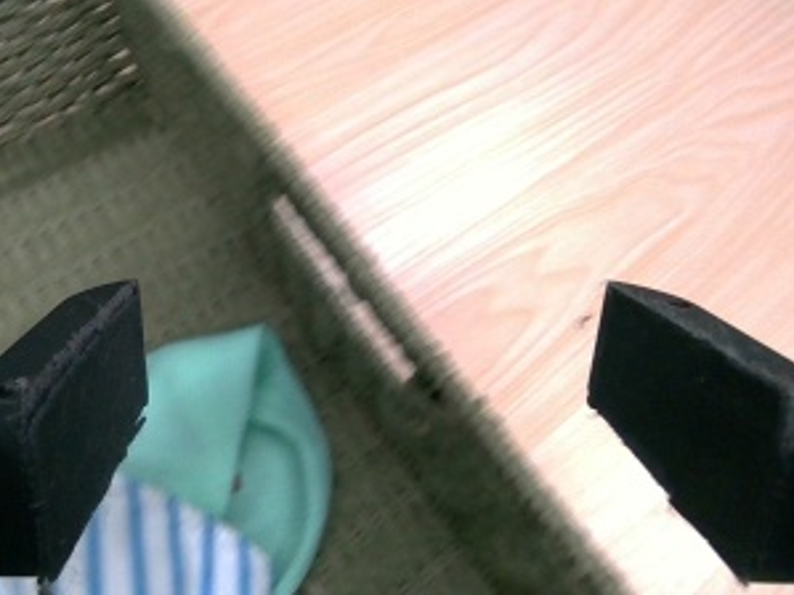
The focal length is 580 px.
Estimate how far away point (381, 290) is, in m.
0.160
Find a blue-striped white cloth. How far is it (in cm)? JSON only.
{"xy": [155, 548], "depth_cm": 19.8}
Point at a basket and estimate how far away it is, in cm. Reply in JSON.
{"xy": [38, 163], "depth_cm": 30.5}
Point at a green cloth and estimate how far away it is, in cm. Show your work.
Position in the image: (229, 442)
Endpoints: (194, 507), (296, 380)
Span in the image = sqrt((296 - 194)^2 + (507 - 380)^2) = 163 px
Actual span ≈ 6.8 cm
Depth = focal length * actual span / span in the image = 580 * 6.8 / 163 = 24.2 cm
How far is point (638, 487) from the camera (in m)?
0.256
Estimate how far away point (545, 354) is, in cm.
27.8
